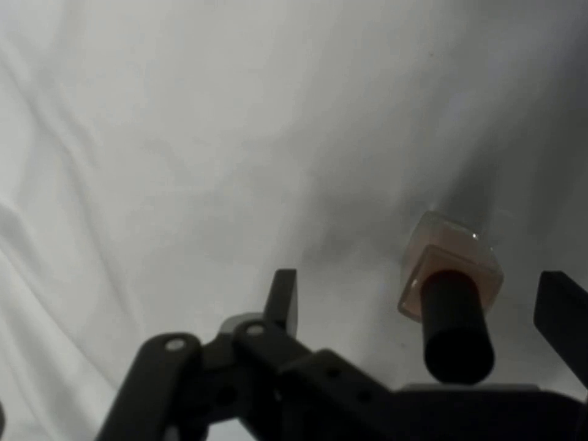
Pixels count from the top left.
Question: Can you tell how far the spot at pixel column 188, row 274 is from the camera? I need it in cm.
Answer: Around 21.4cm.

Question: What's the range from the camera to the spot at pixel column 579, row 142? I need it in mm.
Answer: Around 156mm.

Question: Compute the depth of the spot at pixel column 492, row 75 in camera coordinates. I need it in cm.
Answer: Around 15.8cm.

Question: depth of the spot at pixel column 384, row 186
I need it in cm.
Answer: Around 17.9cm.

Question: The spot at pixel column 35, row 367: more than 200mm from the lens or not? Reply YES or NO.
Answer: YES.

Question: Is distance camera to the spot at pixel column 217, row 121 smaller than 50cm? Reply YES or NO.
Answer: YES.

